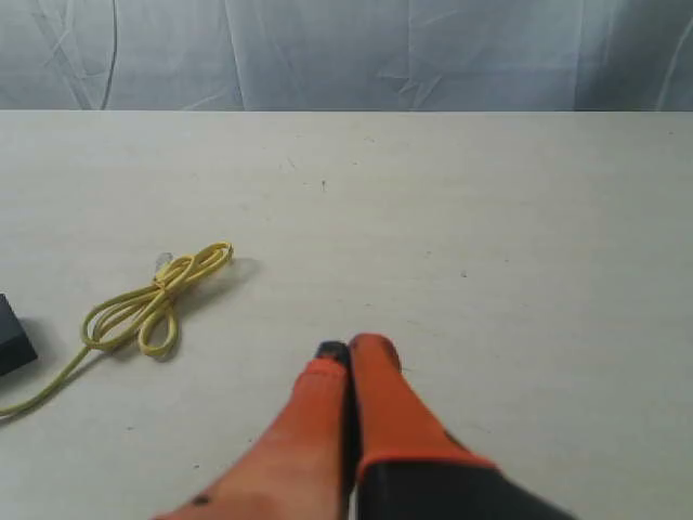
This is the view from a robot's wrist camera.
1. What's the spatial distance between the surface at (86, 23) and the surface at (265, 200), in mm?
509 millimetres
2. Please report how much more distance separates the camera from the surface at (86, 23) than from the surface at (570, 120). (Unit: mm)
168 millimetres
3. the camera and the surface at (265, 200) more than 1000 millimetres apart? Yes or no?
No
